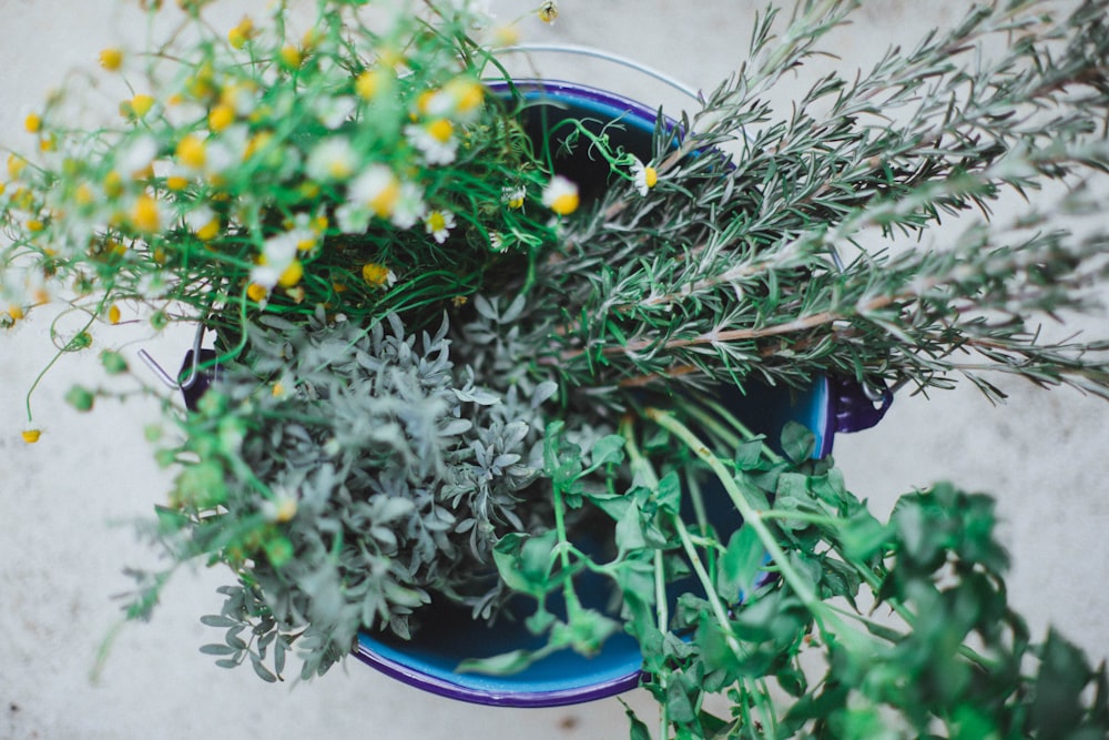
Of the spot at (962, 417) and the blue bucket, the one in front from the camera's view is the blue bucket.
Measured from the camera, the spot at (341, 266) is 0.450 m away.
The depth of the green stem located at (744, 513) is 0.414 m.
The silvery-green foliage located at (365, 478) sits 0.411 m from the camera.
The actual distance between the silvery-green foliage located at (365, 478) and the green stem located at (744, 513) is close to 0.155 m.
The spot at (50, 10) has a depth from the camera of 0.631 m.
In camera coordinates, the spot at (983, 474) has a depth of 0.643 m.
